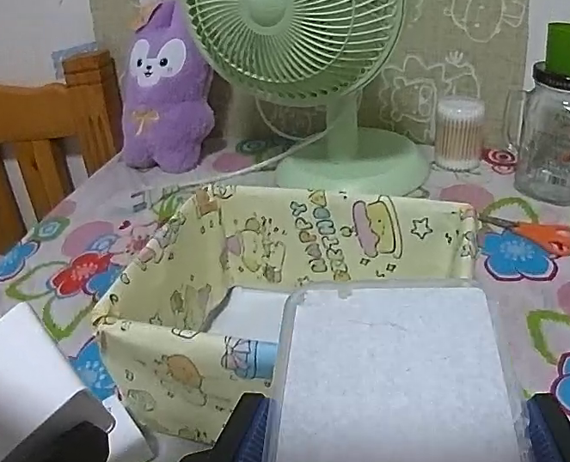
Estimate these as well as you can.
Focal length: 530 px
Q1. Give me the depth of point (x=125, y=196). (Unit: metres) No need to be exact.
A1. approx. 0.63 m

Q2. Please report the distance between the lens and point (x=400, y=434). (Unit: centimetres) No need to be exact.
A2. approx. 10 cm

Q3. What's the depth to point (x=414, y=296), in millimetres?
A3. approx. 132 mm

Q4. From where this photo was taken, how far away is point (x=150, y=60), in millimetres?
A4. approx. 632 mm

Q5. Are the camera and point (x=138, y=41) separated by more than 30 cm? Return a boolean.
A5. true

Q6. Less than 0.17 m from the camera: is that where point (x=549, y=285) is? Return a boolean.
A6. false

